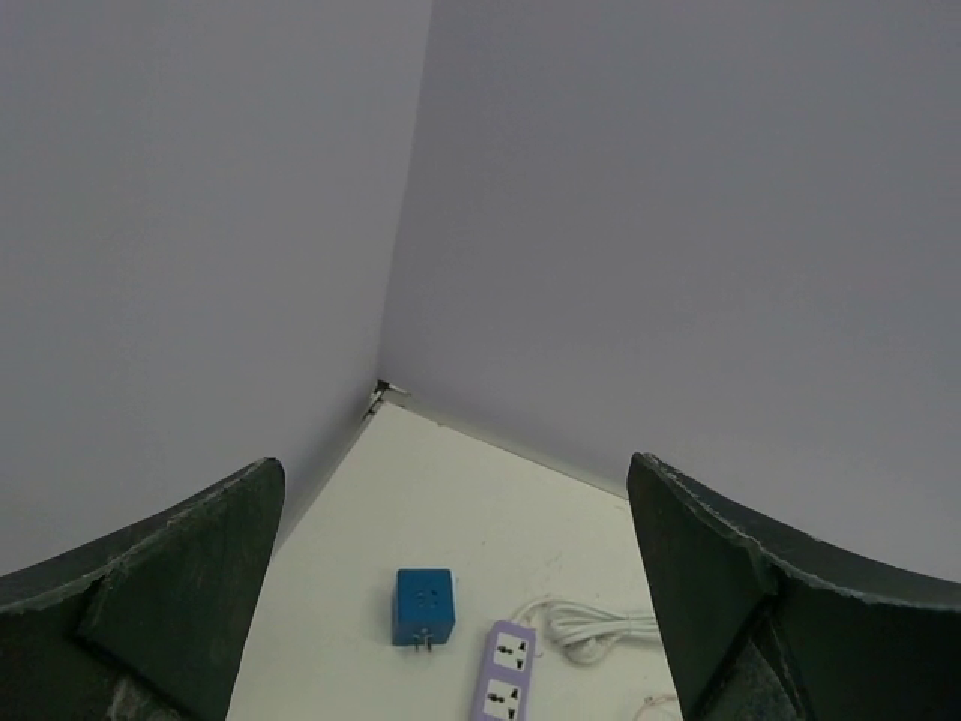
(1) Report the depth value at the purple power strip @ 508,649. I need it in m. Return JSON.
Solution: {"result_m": 0.611}
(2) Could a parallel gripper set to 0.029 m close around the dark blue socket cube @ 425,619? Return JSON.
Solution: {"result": false}
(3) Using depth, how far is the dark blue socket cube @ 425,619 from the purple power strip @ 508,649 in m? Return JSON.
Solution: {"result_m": 0.098}
